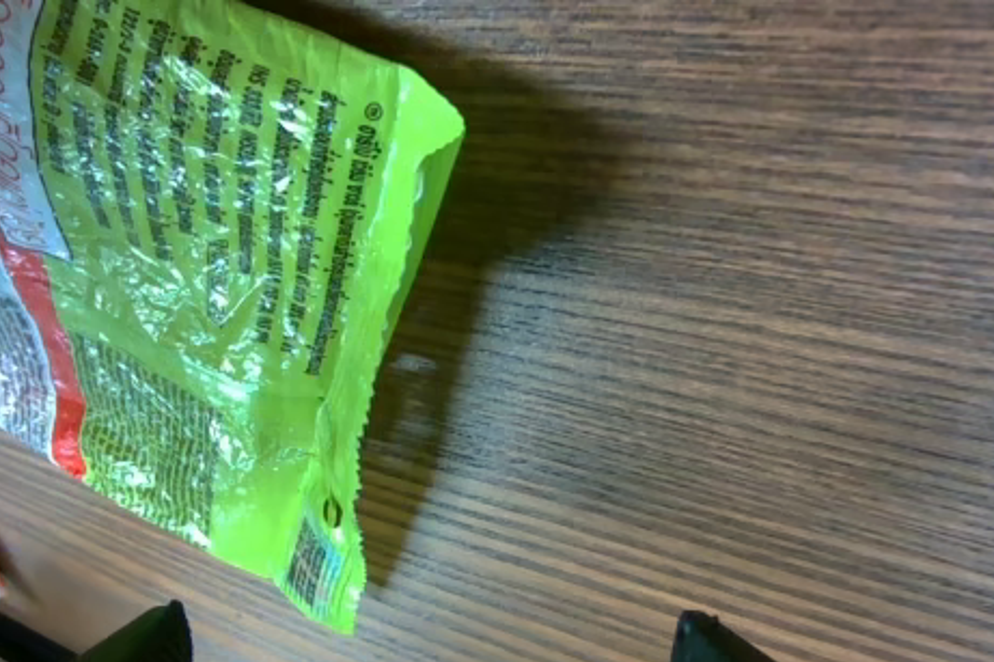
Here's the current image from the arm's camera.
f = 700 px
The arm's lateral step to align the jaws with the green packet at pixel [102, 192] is 0.048 m left.
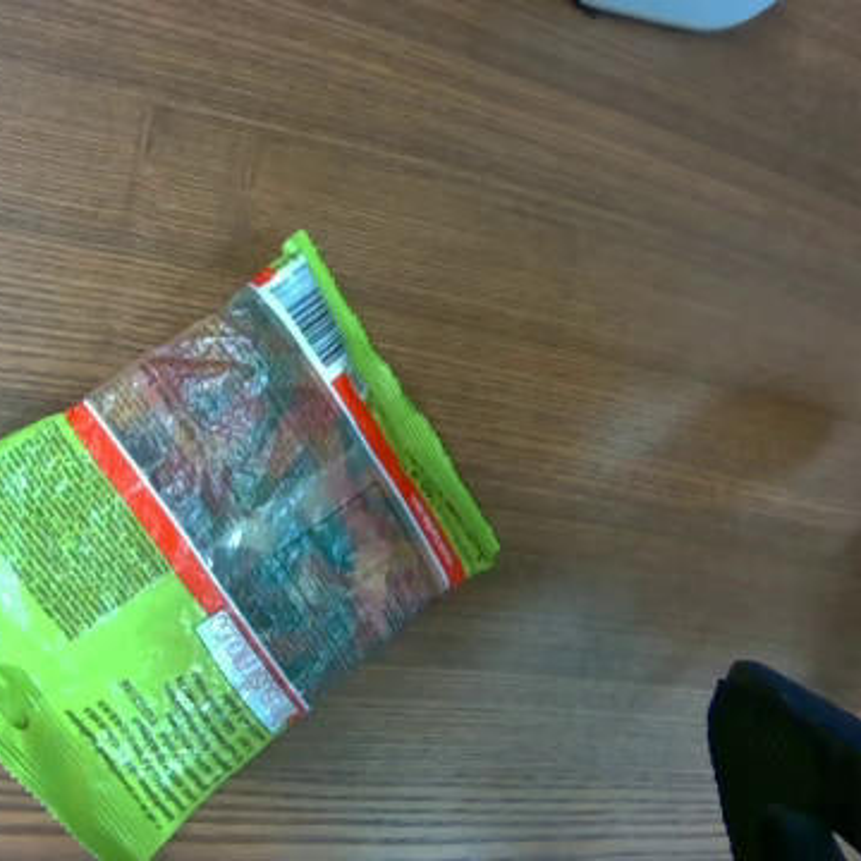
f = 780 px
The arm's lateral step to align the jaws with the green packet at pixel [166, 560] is 0.052 m left.
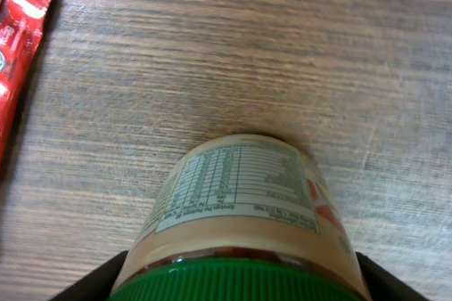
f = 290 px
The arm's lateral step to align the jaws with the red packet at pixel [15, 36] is 0.072 m left.
